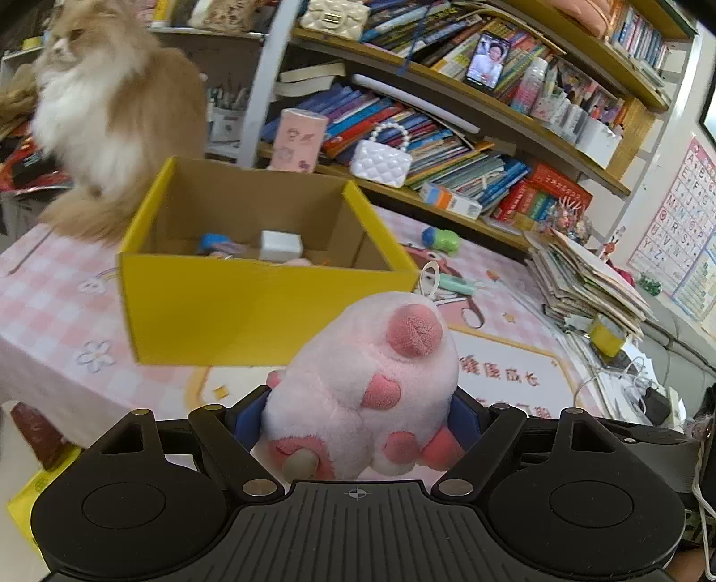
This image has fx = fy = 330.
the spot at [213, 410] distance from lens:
4 inches.
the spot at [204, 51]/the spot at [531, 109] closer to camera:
The spot at [531, 109].
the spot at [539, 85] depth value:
22 inches.
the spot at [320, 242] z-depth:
19 inches.
